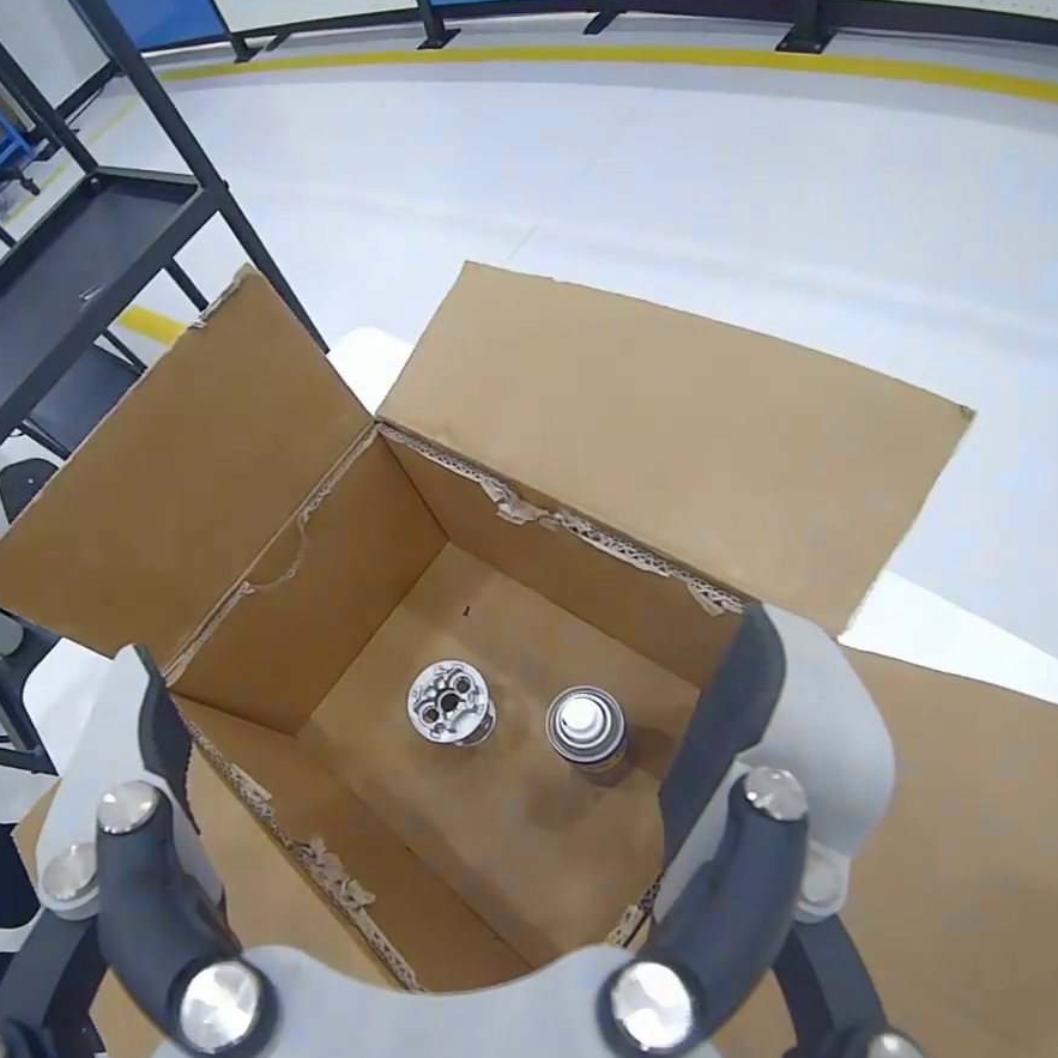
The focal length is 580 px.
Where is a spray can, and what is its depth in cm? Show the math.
Pixel: (586, 726)
Opposite edges: (566, 761), (620, 707)
Size in pixels = √((620 - 566)² + (761 - 707)²) = 76 px
True size ≈ 4.1 cm
Depth = focal length · true size / size in pixels = 580 · 4.1 / 76 = 31.3 cm
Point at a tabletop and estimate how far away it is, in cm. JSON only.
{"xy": [973, 624], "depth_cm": 36.5}
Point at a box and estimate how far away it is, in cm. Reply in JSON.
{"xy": [675, 435], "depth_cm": 29.6}
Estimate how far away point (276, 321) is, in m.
0.34
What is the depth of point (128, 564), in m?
0.34
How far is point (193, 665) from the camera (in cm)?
37.9
